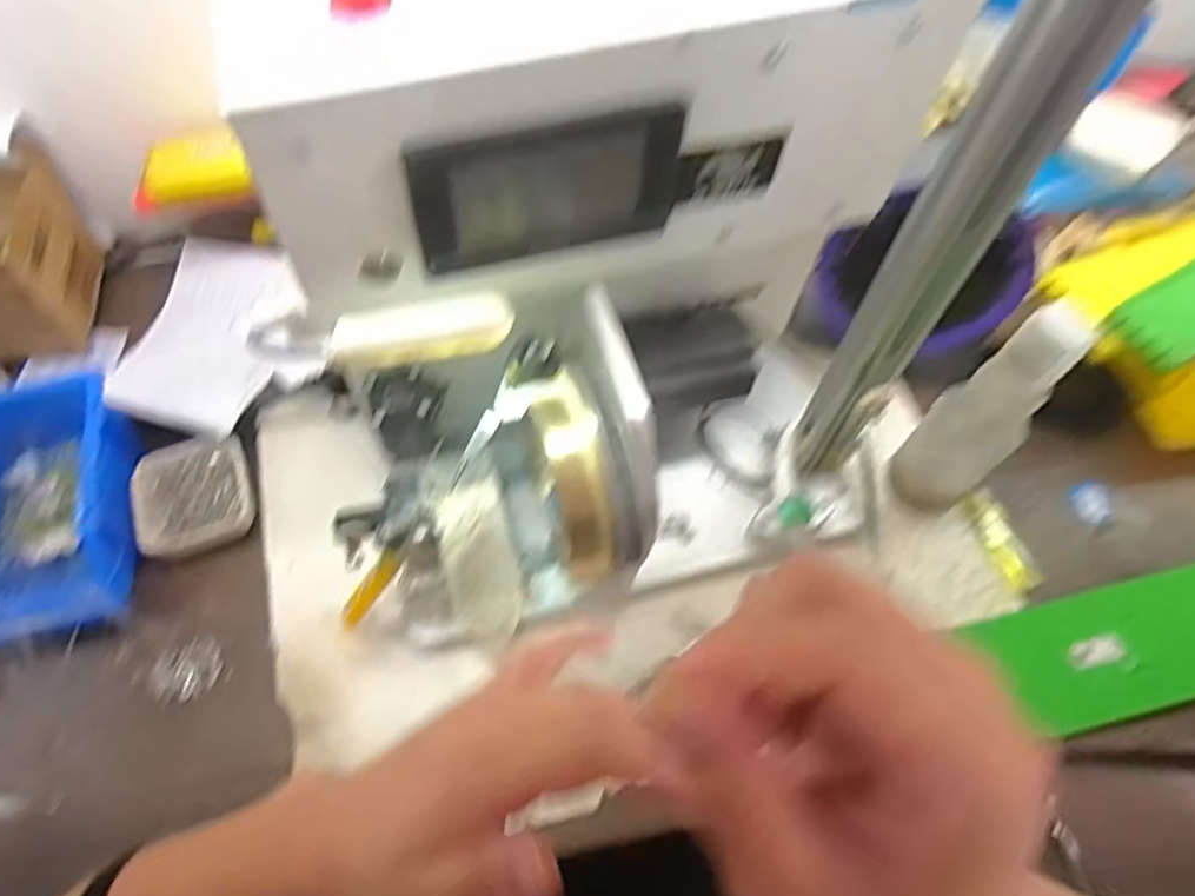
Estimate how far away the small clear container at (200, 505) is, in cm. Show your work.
Edges: (129, 498), (255, 498)
Real span ≈ 9.8 cm
Span in the image = 255 − 129 = 126 px
Focal length ≈ 760 px
Distance from the camera = focal length × real span ÷ span in the image = 760 × 9.8 ÷ 126 = 59.1 cm
